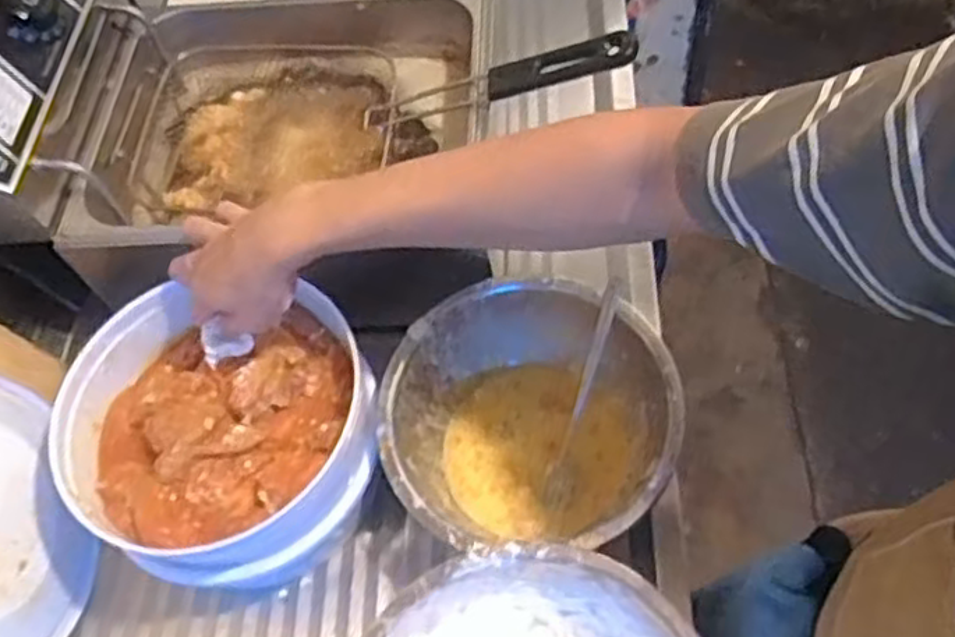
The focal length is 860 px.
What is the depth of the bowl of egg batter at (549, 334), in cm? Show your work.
Edges: (377, 411), (684, 411)
True span ≈ 23.1 cm
Span in pixels = 684 - 377 = 307 px
Distance = focal length × true span / span in pixels = 860 × 23.1 / 307 = 64.7 cm
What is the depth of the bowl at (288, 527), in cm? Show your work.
Edges: (47, 435), (375, 435)
True span ≈ 24.3 cm
Span in pixels = 375 - 47 = 328 px
Distance = focal length × true span / span in pixels = 860 × 24.3 / 328 = 63.7 cm
